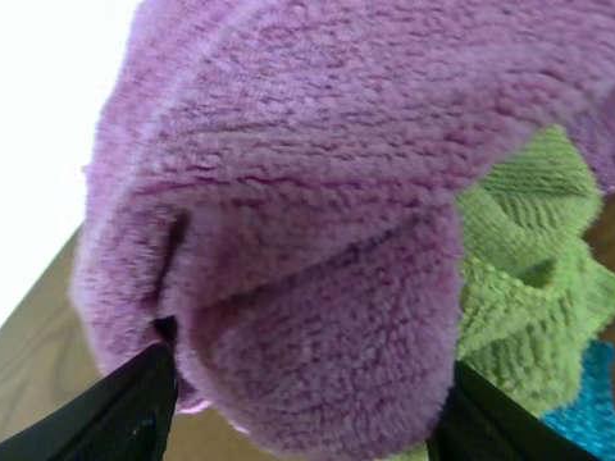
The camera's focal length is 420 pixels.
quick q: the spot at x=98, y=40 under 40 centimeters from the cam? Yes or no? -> yes
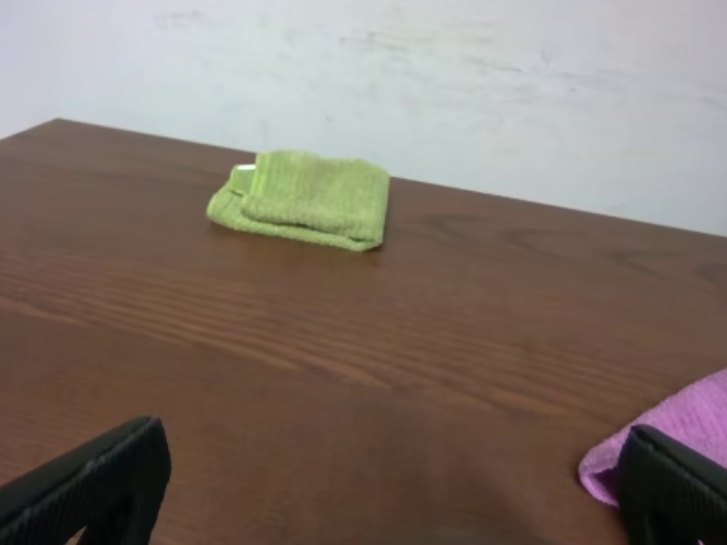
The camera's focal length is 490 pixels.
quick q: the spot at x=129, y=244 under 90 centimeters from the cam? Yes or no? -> yes
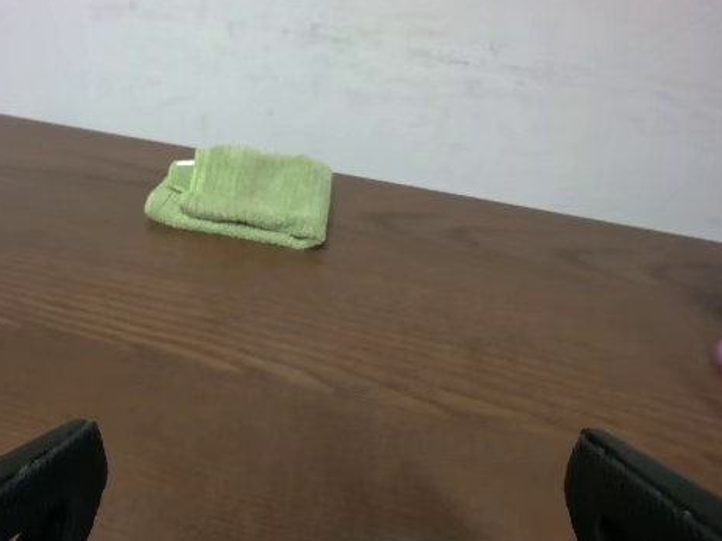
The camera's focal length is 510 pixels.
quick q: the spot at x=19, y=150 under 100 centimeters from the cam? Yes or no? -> yes
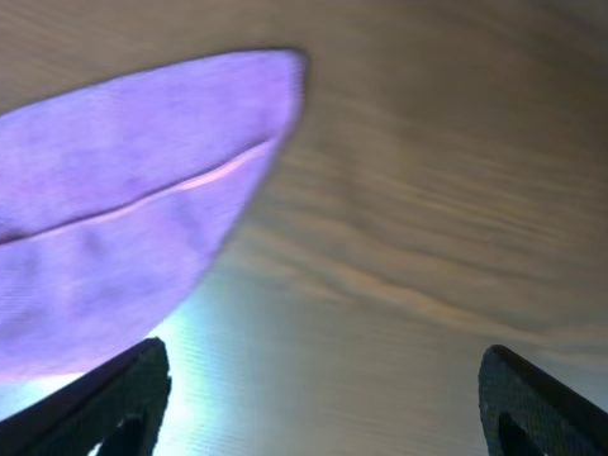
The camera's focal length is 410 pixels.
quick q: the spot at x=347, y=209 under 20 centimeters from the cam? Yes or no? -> no
